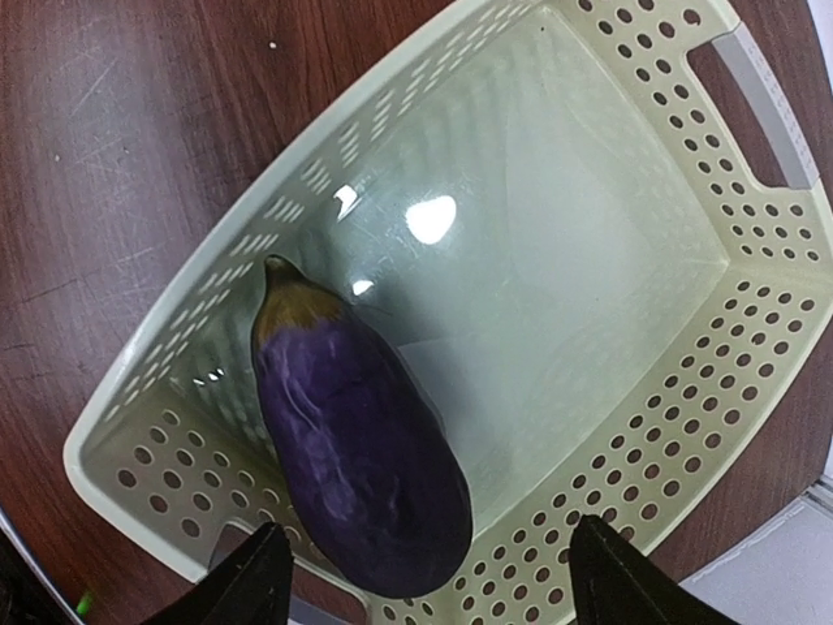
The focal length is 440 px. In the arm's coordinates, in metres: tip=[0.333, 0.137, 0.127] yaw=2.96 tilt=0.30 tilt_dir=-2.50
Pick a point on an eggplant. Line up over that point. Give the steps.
Eggplant: at (358, 443)
Where the gripper would land: (392, 433)
Gap right in the picture ≈ -0.013 m
Gap up in the picture ≈ -0.001 m
Picture right, in the arm's axes = (cos(yaw), sin(yaw)) = (cos(2.96), sin(2.96)) = (-0.984, 0.181)
Picture up, in the arm's axes = (-sin(yaw), cos(yaw)) = (-0.181, -0.984)
Move = gap right × picture right + gap up × picture up = -0.013 × (-0.984, 0.181) + (-0.001) × (-0.181, -0.984) = (0.013, -0.001) m
Target = tip + move = (0.333, 0.137) + (0.013, -0.001) = (0.346, 0.136) m
Distance to move = √(0.013² + (-0.001)²) = 0.013 m
Lined up before moving (within 0.02 m)? 0.013 < 0.02, so yes
